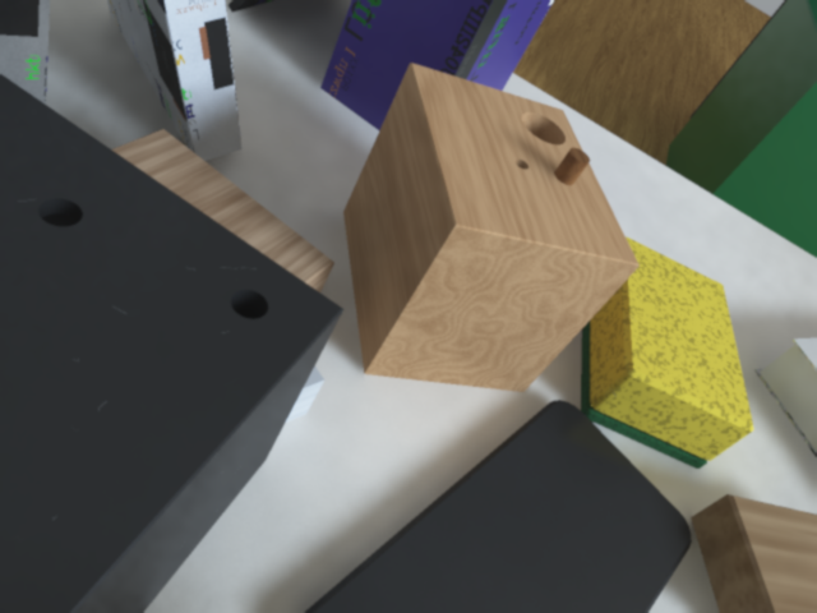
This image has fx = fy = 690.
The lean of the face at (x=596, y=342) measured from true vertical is 4 deg.
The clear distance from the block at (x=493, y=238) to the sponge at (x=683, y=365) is 2.6 centimetres.
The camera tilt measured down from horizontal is 42 deg.
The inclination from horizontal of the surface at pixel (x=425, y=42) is 90 deg.
